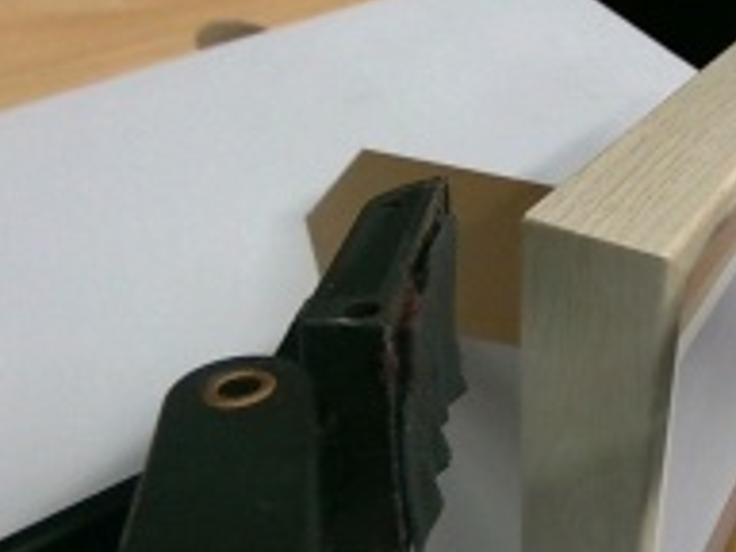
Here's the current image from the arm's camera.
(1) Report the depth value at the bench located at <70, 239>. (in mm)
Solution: 314 mm, roughly.
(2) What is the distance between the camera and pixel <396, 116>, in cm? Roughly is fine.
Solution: The depth is 41 cm.
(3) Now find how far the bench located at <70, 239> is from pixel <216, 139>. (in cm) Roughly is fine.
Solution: About 8 cm apart.
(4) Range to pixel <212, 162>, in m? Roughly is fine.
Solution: Close to 0.36 m.
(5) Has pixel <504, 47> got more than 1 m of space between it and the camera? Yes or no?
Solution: no
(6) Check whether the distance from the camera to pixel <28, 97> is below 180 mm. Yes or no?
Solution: no
